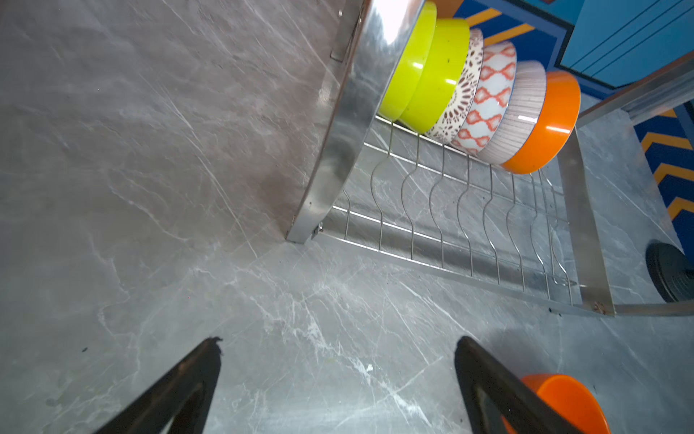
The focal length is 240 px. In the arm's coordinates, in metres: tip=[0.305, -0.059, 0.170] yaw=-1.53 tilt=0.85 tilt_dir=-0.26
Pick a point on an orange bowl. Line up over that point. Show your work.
Orange bowl: pixel (557, 118)
Where the gripper would land: (288, 322)
Gap right in the picture ≈ 0.251 m
Gap up in the picture ≈ 0.187 m
Picture right, in the arm's axes = (cos(yaw), sin(yaw)) = (cos(-1.53), sin(-1.53)) = (0.041, -0.999)
Picture up, in the arm's axes = (-sin(yaw), cos(yaw)) = (0.999, 0.041)
Move = gap right × picture right + gap up × picture up = 0.251 × (0.041, -0.999) + 0.187 × (0.999, 0.041) = (0.197, -0.243) m
Goal = tip + move = (0.305, -0.059) + (0.197, -0.243) = (0.502, -0.302) m
Distance to move = √(0.197² + (-0.243)²) = 0.313 m
Lined up before the move (within 0.02 m)? 0.313 ≥ 0.02, so no
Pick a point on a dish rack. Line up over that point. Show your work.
Dish rack: pixel (406, 201)
Where the gripper would land: (288, 322)
Gap right in the picture ≈ 0.145 m
Gap up in the picture ≈ 0.136 m
Picture right, in the arm's axes = (cos(yaw), sin(yaw)) = (cos(-1.53), sin(-1.53)) = (0.041, -0.999)
Picture up, in the arm's axes = (-sin(yaw), cos(yaw)) = (0.999, 0.041)
Move = gap right × picture right + gap up × picture up = 0.145 × (0.041, -0.999) + 0.136 × (0.999, 0.041) = (0.142, -0.139) m
Goal = tip + move = (0.305, -0.059) + (0.142, -0.139) = (0.447, -0.198) m
Distance to move = √(0.142² + (-0.139)²) = 0.199 m
Lined up before the move (within 0.02 m)? 0.199 ≥ 0.02, so no
